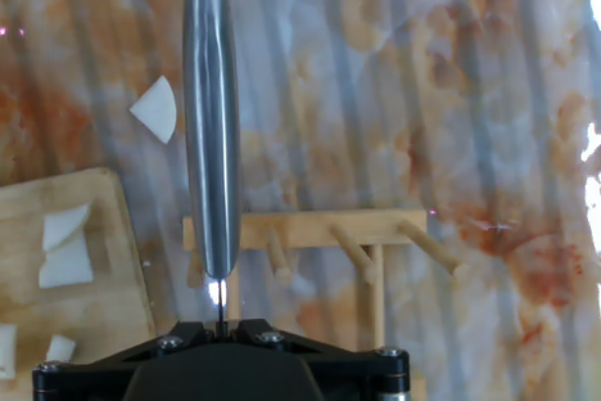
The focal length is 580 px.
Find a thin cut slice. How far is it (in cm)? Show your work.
Pixel: (68, 267)
Opposite edges: (43, 266), (88, 256)
Size in the image = √((88 - 43)² + (266 - 256)²) = 46 px
Real size ≈ 2.9 cm
Distance = focal length · real size / size in the image = 580 · 2.9 / 46 = 36.6 cm
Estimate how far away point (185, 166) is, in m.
0.381
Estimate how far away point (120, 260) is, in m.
0.374
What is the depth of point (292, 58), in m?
0.375
